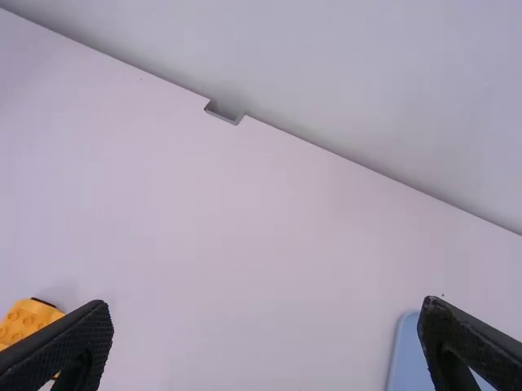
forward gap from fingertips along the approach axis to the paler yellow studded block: 166 mm
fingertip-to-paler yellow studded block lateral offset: left: 237 mm
